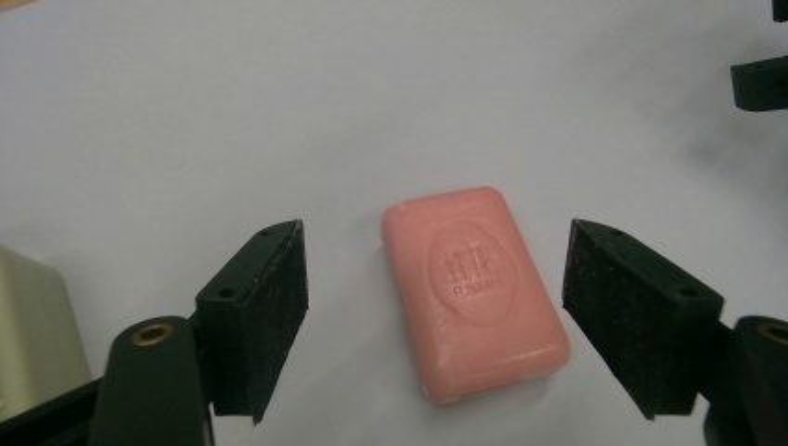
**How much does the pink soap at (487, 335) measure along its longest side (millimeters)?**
74 millimeters

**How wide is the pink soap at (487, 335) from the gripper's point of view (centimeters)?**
5.1 centimeters

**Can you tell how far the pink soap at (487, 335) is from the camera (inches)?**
5.4 inches

